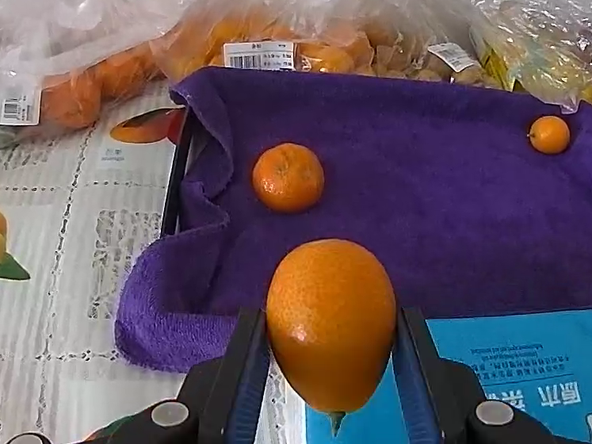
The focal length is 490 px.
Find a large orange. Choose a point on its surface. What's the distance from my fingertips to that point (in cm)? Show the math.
Where the fingertips would meet: pixel (327, 324), depth ≈ 13.1 cm
Large orange: pixel (330, 296), depth ≈ 10.6 cm
Forward = object depth - fingertip depth = 10.6 - 13.1 = -2.5 cm
Right of the fingertips ≈ 0.1 cm
Down from the fingertips ≈ -1.3 cm
Straight-line distance = √(forward² + right² + down²) = √((-2.5)² + 0.1² + (-1.3)²) = 2.8 cm
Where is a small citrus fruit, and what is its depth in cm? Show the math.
Pixel: (287, 174)
Opposite edges: (255, 192), (320, 164)
Apparent span = √((320 - 255)² + (192 - 164)²) = 71 px
Physical span ≈ 4.1 cm
Distance from the camera = focal length · physical span / apparent span = 490 · 4.1 / 71 = 28.3 cm
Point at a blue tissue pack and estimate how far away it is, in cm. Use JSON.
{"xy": [559, 368], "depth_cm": 18.2}
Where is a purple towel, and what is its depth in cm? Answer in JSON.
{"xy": [476, 224], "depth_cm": 31.3}
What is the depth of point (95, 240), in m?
0.267
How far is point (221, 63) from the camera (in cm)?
35.8
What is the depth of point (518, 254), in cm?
29.9
